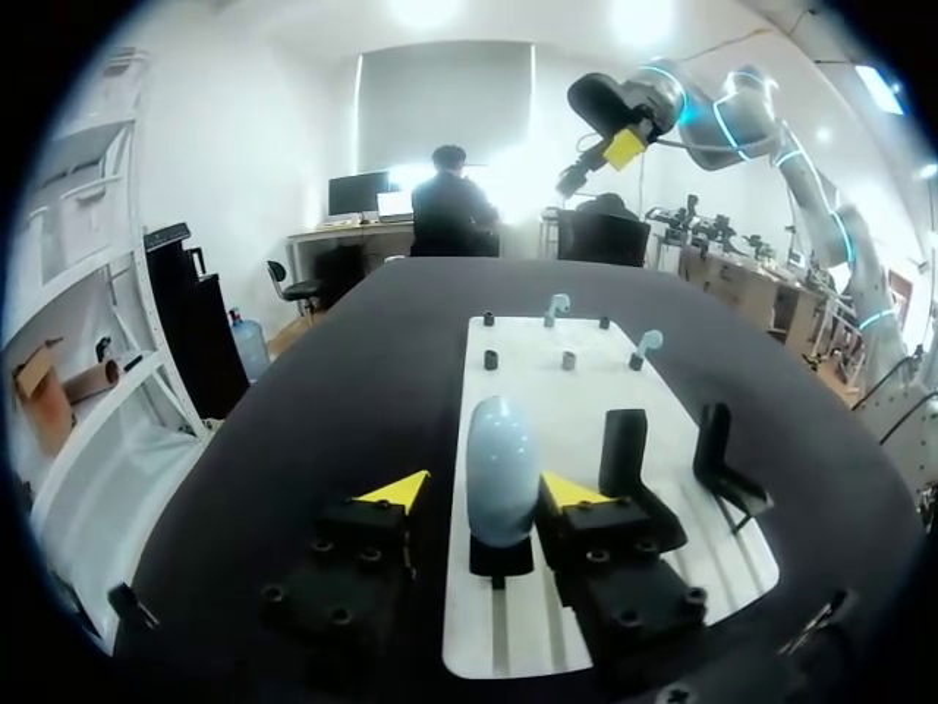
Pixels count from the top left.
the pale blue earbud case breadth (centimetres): 2.3
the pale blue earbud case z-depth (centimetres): 8.7
